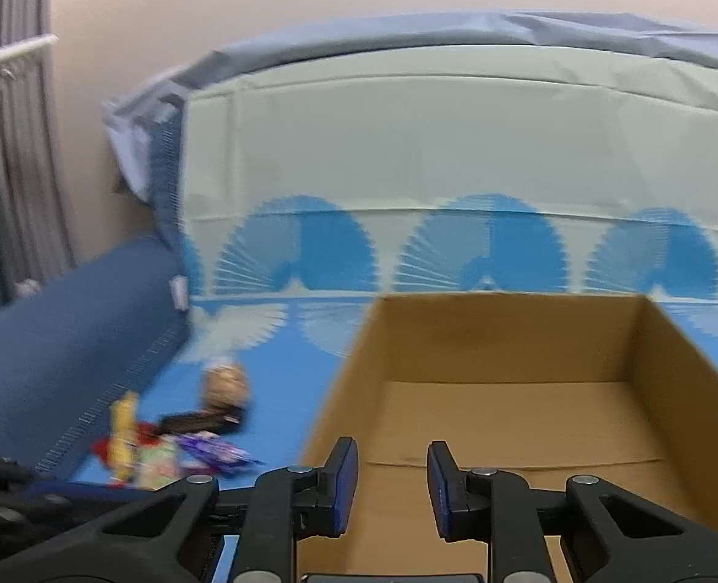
> Can you see whether pixel (299,8) or the blue armrest seen at (61,337) is farther from the camera?
pixel (299,8)
> Are the camera and the snacks seen at (171,447) separated by more than 300 millimetres?
yes
> the depth at pixel (648,35), in mm?
575 millimetres
> Depth of the box seen at (520,416) from the viewer, in mm?
395 millimetres
> Work out how far pixel (445,418) is from the camera's viewpoint. Use mm.
414 millimetres
> Is pixel (519,304) nearer the camera than pixel (326,11), or is it the reverse?
pixel (519,304)
> I want to know how far pixel (275,544) is from the camera. Use mm.
64 millimetres
